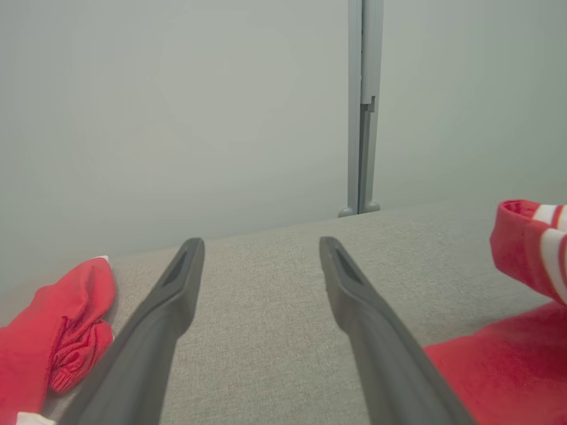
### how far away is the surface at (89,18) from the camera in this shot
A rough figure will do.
Approximately 20 in.

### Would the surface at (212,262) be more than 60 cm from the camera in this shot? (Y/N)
N

